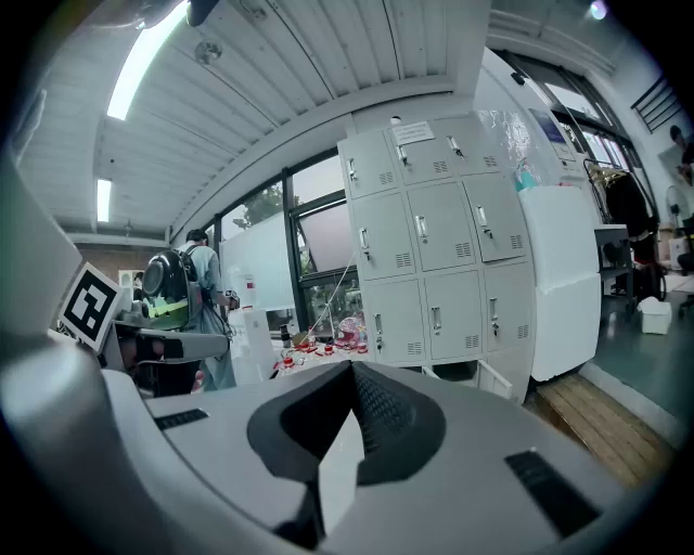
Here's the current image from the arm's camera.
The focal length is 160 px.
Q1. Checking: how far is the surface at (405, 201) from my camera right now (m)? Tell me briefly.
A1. Roughly 0.799 meters from the viewpoint.

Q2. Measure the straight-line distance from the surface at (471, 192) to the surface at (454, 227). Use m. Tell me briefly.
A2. 0.220 meters or so.

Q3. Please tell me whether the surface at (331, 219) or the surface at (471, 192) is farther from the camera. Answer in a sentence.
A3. The surface at (331, 219), it's more distant.

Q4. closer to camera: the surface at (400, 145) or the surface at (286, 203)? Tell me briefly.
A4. Should be the surface at (400, 145).

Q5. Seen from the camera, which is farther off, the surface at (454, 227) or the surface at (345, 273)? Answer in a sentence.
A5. My answer is the surface at (345, 273).

